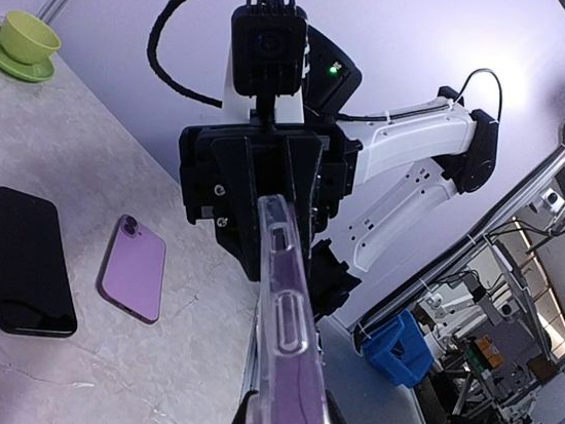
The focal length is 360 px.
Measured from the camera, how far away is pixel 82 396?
0.703 ft

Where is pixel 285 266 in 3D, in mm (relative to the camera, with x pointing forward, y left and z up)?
(92, -1, -14)

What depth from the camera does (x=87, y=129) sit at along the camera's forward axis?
496 mm

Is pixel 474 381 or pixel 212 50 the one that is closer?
pixel 212 50

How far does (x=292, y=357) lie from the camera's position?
6.0 cm

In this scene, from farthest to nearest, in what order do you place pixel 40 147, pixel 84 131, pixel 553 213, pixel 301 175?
pixel 553 213 → pixel 84 131 → pixel 40 147 → pixel 301 175

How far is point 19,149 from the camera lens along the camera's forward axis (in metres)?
0.332

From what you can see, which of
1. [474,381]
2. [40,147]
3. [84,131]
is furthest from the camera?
[474,381]

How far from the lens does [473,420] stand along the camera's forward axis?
287.1cm

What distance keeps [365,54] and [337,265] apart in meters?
0.414

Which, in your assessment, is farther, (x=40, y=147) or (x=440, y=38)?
(x=440, y=38)

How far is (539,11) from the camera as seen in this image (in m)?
0.590

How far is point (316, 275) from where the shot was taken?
50.3 centimetres

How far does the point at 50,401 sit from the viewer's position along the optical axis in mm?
189

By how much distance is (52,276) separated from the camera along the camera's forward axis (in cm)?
26.4

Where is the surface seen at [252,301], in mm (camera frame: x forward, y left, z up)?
(552, 47, -139)

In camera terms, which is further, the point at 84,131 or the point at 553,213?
the point at 553,213

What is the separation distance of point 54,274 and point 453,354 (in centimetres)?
446.8

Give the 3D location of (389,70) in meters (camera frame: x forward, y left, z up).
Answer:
(0.655, -0.209, 0.278)

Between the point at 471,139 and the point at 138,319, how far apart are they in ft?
1.508

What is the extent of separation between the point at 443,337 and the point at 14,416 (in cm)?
141.8

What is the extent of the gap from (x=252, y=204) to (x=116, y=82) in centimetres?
66.4

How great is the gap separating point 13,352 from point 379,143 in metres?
0.384
